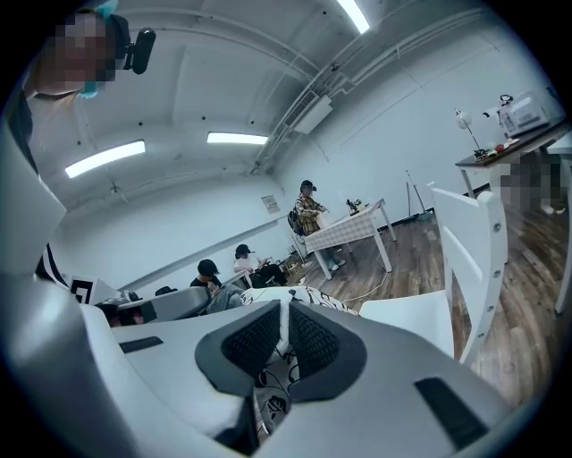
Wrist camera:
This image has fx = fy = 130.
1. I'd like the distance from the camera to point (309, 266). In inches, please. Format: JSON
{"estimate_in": 126.1}
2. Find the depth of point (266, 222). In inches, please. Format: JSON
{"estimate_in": 142.3}
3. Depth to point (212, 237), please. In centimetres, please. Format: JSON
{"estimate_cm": 266.8}
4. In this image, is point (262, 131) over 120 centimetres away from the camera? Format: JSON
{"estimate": true}
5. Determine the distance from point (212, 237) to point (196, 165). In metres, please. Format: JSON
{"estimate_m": 1.677}
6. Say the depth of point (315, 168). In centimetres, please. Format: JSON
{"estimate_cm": 333.5}
